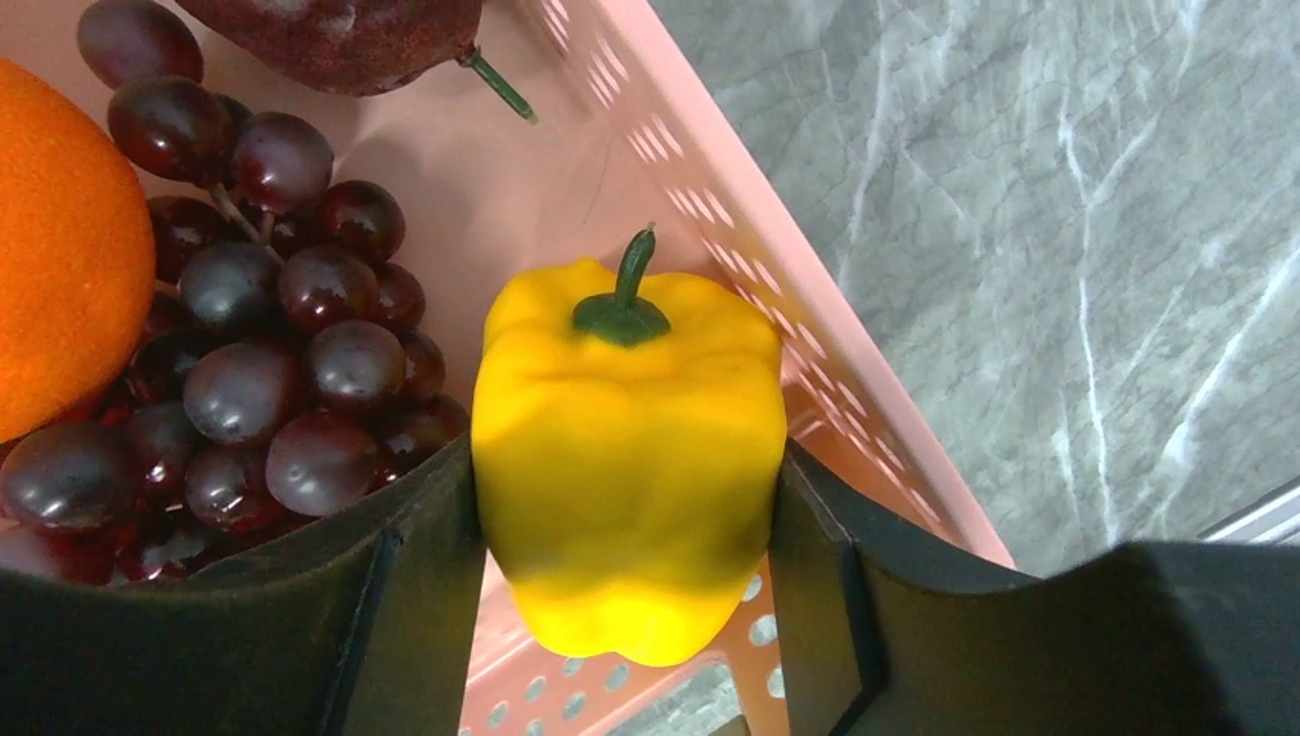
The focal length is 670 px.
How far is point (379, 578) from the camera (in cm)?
8.3
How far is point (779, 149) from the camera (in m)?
0.18
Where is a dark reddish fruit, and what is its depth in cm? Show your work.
Position in the image: (359, 213)
Edge pixels: (347, 249), (378, 185)
Size in pixels = sqrt((378 - 347)^2 + (249 - 185)^2) = 71 px
Real size ≈ 1.7 cm
Depth = focal length * real size / size in pixels = 670 * 1.7 / 71 = 16.0 cm
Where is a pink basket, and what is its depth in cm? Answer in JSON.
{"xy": [521, 195], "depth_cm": 17.5}
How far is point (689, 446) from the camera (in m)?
0.12
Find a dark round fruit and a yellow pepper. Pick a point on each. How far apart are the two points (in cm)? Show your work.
Dark round fruit: pixel (322, 459), depth ≈ 12.6 cm
Yellow pepper: pixel (629, 407), depth ≈ 11.7 cm
Difference across the image ≈ 6.0 cm
Depth difference = 12.6 - 11.7 = 0.9 cm
Distance = sqrt(difference across the image^2 + depth difference^2) = sqrt(6.0^2 + 0.9^2) = 6.1 cm
